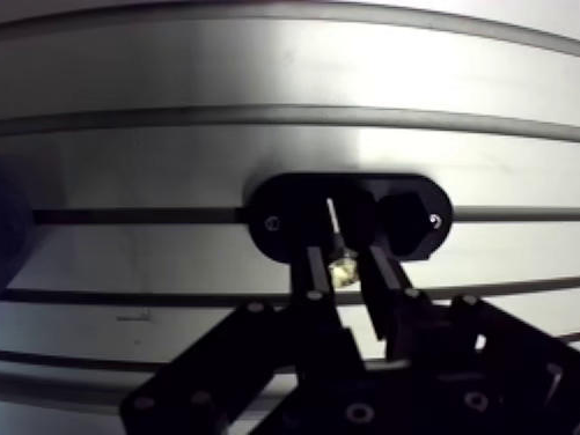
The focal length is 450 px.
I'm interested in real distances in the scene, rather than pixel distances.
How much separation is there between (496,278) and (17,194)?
27.7 centimetres

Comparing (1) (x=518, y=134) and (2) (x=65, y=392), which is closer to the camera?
(1) (x=518, y=134)

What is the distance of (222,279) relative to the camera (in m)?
0.232

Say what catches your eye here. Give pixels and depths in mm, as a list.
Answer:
- black oval holder (276,221): 210 mm

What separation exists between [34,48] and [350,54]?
5.97 inches

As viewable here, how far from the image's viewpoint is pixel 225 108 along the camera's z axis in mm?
205

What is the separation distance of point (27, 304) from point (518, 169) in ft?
0.965

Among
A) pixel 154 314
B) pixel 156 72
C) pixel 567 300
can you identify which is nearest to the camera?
pixel 156 72

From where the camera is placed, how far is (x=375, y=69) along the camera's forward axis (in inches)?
7.78

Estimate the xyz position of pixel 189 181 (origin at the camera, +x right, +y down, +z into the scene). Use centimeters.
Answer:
(-4.8, -1.8, 21.0)

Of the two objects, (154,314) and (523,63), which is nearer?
(523,63)

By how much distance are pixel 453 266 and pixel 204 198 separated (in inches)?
5.64

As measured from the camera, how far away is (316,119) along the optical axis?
211 mm

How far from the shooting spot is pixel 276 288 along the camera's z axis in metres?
0.236

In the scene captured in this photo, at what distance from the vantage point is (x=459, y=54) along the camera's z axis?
19.7 centimetres

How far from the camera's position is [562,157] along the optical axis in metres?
0.223

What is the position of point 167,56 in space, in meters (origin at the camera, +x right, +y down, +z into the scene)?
(-0.055, -0.074, 0.187)

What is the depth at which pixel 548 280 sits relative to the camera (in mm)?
263
